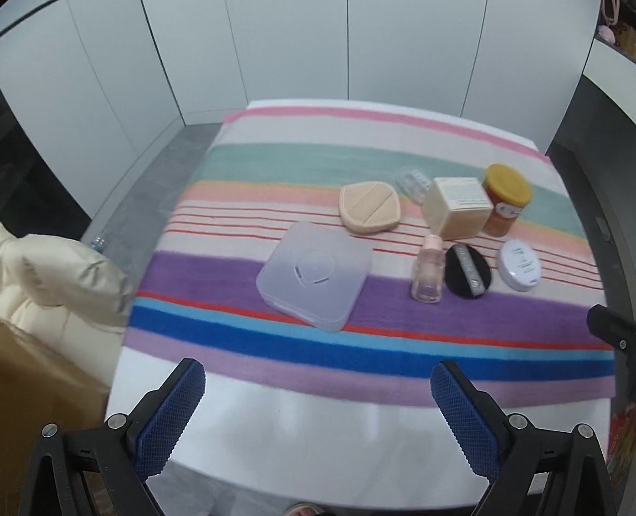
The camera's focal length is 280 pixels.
How far away from the viewer does the box located at column 459, row 208 sit? Roughly is fine. Write numbers in words.

twenty-three centimetres

The small bottle located at column 428, row 271 — depth? Roughly is fine. Write numbers in words.

twenty-three centimetres

Estimate depth: the black puff located at column 468, row 270. Roughly is fine. Write numbers in words.

twenty-three centimetres

how far the beige sponge located at column 368, row 208 from the white compact located at column 520, row 265
Roughly is fine. Write numbers in words.

seventeen centimetres

Checking: how far is the beige sponge located at column 368, row 208 from my camera right now? Roughly is fine. Write numbers in words.

twenty-seven centimetres

What's the as-the-crow-flies distance from the spot at column 306, row 349 to the spot at column 158, row 92? Roughly is fine. Write numbers in words.

one hundred forty-six centimetres

How far does the camera sit from the white compact located at column 520, row 265? Roughly is fine. Write numbers in words.

twenty-three centimetres

Which sits closer to the camera, the yellow-lidded jar located at column 504, row 199 or the spot at column 149, row 126, in this frame?

the yellow-lidded jar located at column 504, row 199

